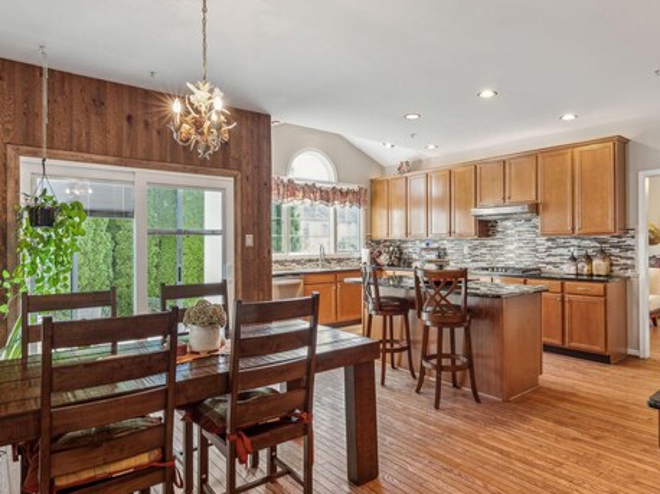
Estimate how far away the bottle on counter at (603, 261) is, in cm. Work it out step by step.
Endpoints: (601, 248), (602, 276)
Actual span ≈ 31.6 cm
Span in the image = √((602 - 601)² + (276 - 248)²) = 28 px
Focal length ≈ 460 px
Distance from the camera = focal length · actual span / span in the image = 460 · 31.6 / 28 = 519.1 cm
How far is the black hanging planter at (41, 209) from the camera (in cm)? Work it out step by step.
Endpoints: (42, 189), (42, 228)
Actual span ≈ 27.4 cm
Span in the image = 228 - 189 = 39 px
Distance from the camera = focal length · actual span / span in the image = 460 · 27.4 / 39 = 323.2 cm
